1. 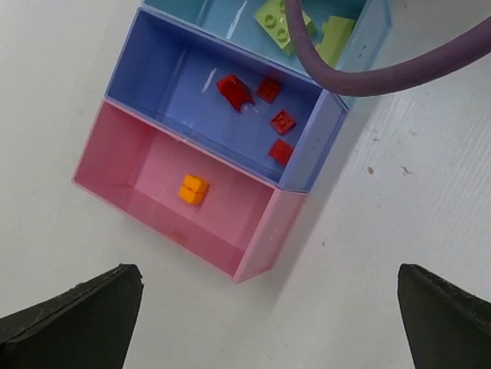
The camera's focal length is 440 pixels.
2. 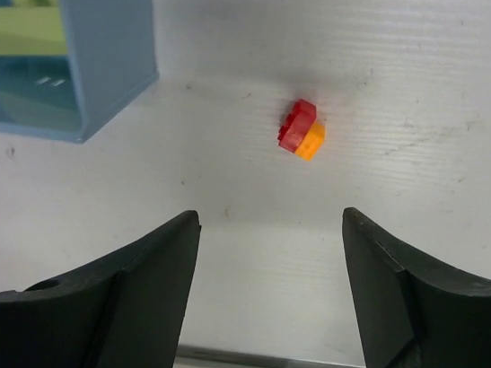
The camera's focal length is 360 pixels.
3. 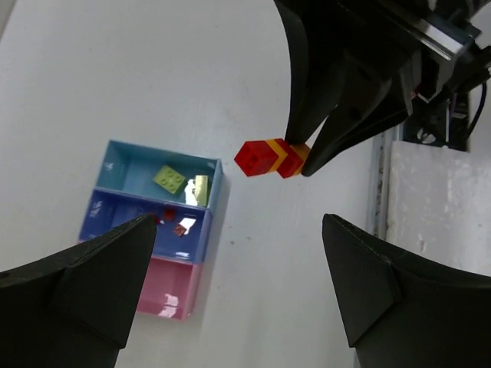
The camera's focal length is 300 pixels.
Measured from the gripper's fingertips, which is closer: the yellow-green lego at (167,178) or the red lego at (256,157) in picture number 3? the red lego
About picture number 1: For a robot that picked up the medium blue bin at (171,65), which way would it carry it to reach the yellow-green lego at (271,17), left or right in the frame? right
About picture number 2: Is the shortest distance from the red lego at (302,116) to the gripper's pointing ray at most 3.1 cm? yes
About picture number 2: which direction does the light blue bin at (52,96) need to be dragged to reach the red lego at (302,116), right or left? right
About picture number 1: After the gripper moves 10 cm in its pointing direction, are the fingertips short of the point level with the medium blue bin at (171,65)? yes
